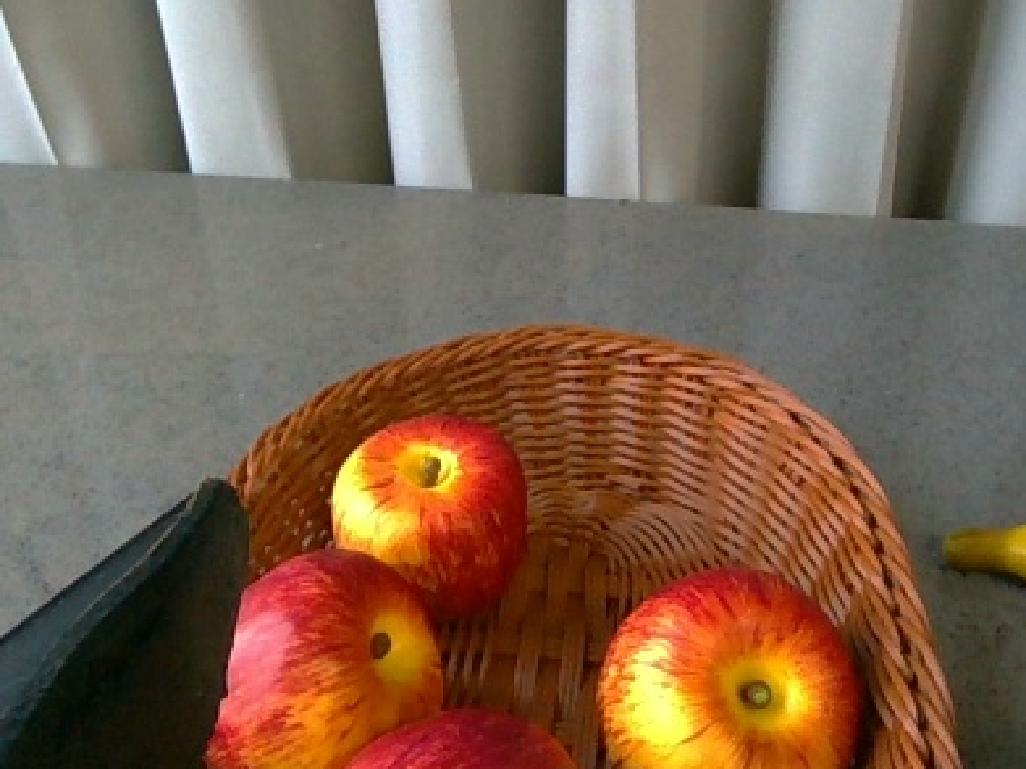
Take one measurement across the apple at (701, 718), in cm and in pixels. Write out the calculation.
Real size ≈ 7.3 cm
Endpoints: (615, 762), (845, 647)
Apparent size = √((845 − 615)² + (762 − 647)²) = 257 px
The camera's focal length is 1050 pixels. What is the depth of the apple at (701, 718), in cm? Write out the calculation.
Distance from the camera = focal length × real size / apparent size = 1050 × 7.3 / 257 = 29.8 cm
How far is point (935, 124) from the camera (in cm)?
67.5
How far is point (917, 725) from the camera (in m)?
0.276
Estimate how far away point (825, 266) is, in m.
0.629
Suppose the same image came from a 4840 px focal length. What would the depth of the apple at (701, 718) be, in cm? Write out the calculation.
Distance from the camera = focal length × real size / apparent size = 4840 × 7.3 / 257 = 137.5 cm
